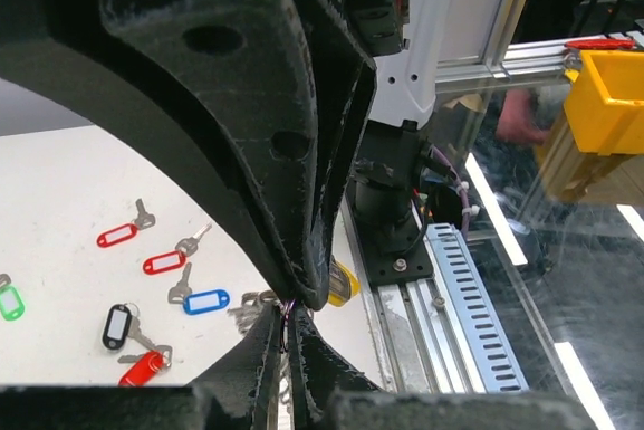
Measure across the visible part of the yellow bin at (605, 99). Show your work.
True size ~ 13.3 cm
Edge pixels: (604, 51), (604, 154)
Size in pixels = 154 - 51 = 103 px
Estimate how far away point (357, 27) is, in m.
0.102
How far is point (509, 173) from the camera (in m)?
0.551
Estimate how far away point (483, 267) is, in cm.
46.7
